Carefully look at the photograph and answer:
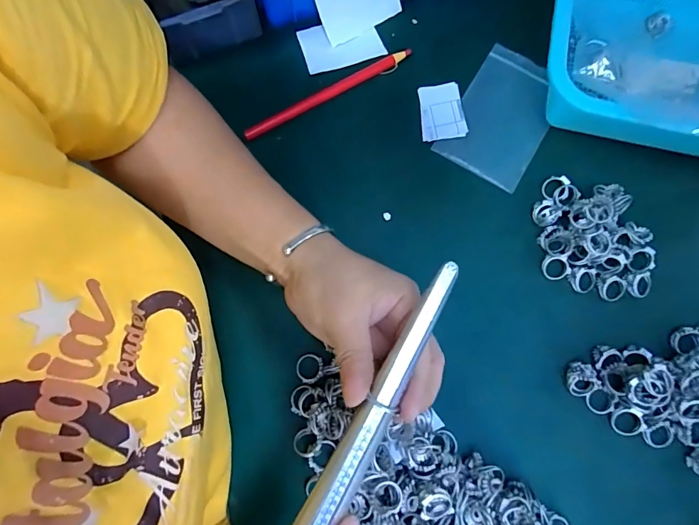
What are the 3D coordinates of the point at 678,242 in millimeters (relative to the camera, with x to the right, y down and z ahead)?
(276, -16, 341)

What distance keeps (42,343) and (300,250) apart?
142mm

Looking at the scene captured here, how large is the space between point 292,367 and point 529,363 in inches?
7.41

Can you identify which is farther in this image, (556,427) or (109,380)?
(556,427)

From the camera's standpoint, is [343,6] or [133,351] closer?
[133,351]

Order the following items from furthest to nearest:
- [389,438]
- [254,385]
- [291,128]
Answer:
[291,128] → [254,385] → [389,438]

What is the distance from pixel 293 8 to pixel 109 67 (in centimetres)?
23.0

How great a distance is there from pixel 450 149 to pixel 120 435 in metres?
0.311

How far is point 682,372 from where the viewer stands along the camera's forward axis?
298 mm

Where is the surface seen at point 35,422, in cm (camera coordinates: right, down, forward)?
(-11.7, 5.9, 15.1)

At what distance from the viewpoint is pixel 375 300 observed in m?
0.239

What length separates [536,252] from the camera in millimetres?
340

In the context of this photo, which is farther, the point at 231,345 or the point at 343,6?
the point at 343,6

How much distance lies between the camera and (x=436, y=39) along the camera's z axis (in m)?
0.378

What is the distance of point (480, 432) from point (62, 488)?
266 millimetres

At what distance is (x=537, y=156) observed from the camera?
0.355 metres

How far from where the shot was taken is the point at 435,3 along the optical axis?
1.264 feet

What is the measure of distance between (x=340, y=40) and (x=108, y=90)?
242 millimetres

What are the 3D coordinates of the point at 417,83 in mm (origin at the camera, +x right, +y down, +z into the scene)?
(62, -163, 371)

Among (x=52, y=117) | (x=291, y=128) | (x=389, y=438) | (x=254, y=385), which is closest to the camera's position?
(x=52, y=117)

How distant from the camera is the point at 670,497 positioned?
0.306m

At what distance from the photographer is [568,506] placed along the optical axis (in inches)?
11.93

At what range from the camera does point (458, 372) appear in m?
0.320
